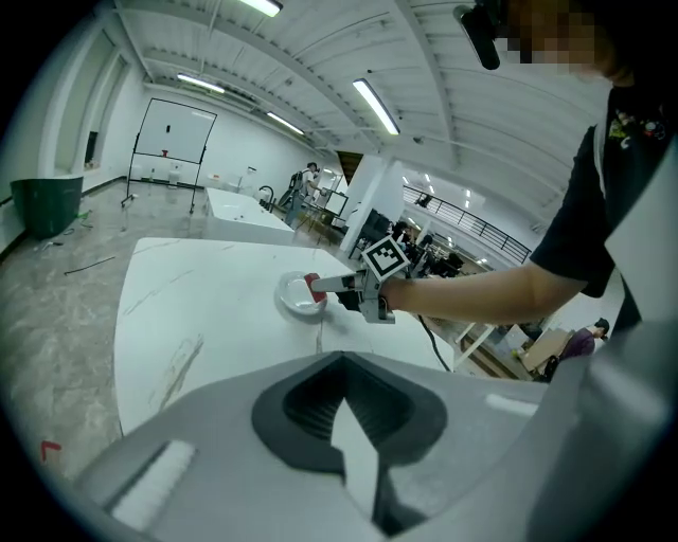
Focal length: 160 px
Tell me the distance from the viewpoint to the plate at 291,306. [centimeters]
32.9cm
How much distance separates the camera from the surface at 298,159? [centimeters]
495.5cm
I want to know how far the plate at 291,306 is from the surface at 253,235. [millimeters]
1386mm
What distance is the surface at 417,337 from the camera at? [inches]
17.7in
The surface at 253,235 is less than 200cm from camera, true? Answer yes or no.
Yes
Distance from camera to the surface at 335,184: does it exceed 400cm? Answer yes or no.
Yes
